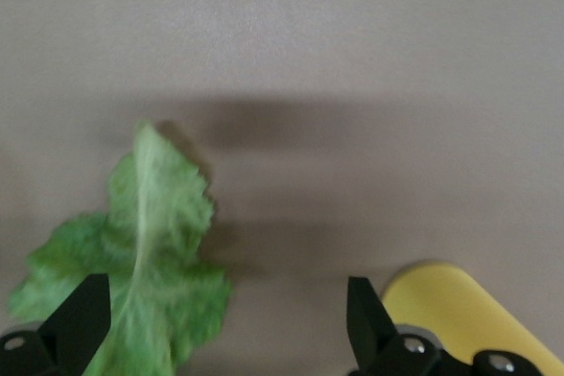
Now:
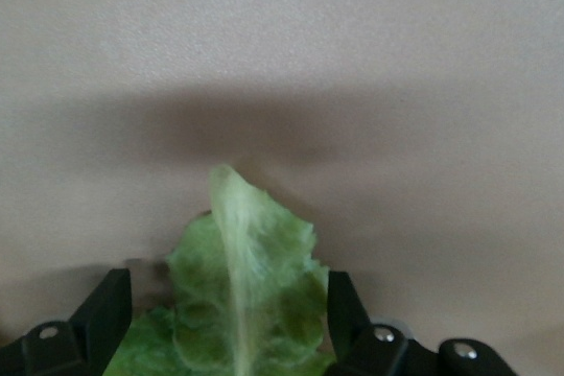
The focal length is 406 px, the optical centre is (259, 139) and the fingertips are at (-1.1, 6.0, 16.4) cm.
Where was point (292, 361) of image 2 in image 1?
[179, 260]
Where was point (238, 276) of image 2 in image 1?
[142, 191]
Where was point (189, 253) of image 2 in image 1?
[121, 177]
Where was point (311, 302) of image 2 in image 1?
[197, 223]
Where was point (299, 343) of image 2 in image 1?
[183, 246]
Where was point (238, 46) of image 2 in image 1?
[174, 46]
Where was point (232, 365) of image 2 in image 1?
[136, 252]
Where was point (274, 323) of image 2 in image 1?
[167, 230]
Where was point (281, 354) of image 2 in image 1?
[171, 252]
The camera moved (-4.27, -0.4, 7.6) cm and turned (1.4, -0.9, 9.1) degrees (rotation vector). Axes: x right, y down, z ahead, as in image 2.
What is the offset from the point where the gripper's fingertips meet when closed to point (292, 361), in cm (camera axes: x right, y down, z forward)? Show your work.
Same point in image 1: (179, 260)
Lens distortion: small
Without the rotation = (179, 260) rotated by (-1.4, 0.9, -9.1) degrees = (206, 281)
Disparity in x = 206 - 292 = -86 px
Pixels from centre = 206 - 259 = -53 px
Depth = (focal length * move right - pixels from centre * move ahead) / disparity = (406 * (-4.27) - (-53) * 7.6) / (-86) = (-1733.62 - (-402.8)) / (-86) = -1330.82 / (-86) = 15.5 cm
Right of the camera = (x - centre x) * depth / focal length = (292 - 259) * 15.5 / 406 = 1.3 cm
Down from the camera = (y - centre y) * depth / focal length = (361 - 139) * 15.5 / 406 = 8.5 cm
Offset = (right, down, depth) - fingertips = (1.3, 8.5, 15.5) - (-1.1, 6.0, 16.4) = (2.4, 2.5, -0.9) cm
If I closed now, would that point be between the fingertips? no
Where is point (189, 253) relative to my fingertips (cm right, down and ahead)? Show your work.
Same point in image 1: (121, 177)
Lens distortion: small
Without the rotation = (121, 177) rotated by (-1.4, 0.9, -9.1) degrees = (136, 208)
Disparity in x = 136 - 189 = -53 px
Pixels from centre = 136 - 259 = -123 px
Depth = (focal length * move right - pixels from centre * move ahead) / disparity = (406 * (-4.27) - (-123) * 7.6) / (-53) = (-1733.62 - (-934.8)) / (-53) = -798.82 / (-53) = 15.1 cm
Right of the camera = (x - centre x) * depth / focal length = (189 - 259) * 15.1 / 406 = -2.6 cm
Down from the camera = (y - centre y) * depth / focal length = (253 - 139) * 15.1 / 406 = 4.2 cm
Offset = (right, down, depth) - fingertips = (-2.6, 4.2, 15.1) - (-1.1, 6.0, 16.4) = (-1.5, -1.8, -1.3) cm
If I closed now, would that point be between the fingertips? no
